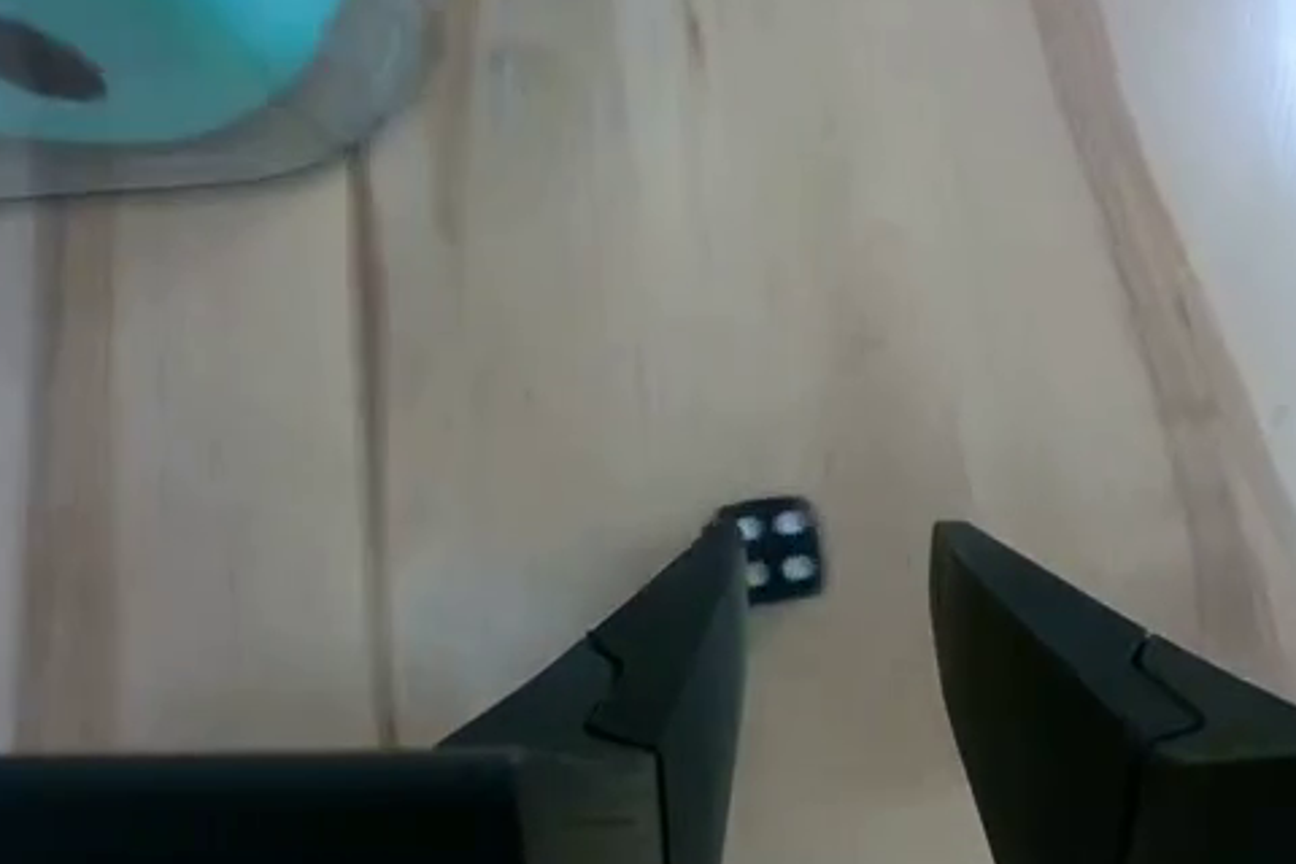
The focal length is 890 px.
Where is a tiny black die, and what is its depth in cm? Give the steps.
Position in the image: (778, 557)
Opposite edges: (764, 497), (787, 600)
Apparent size = sqrt((787 - 764)**2 + (600 - 497)**2) = 106 px
Physical size ~ 1.4 cm
Distance from the camera = focal length * physical size / apparent size = 890 * 1.4 / 106 = 11.8 cm
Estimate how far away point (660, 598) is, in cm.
8.4
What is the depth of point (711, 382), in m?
0.133
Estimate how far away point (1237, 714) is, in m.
0.061
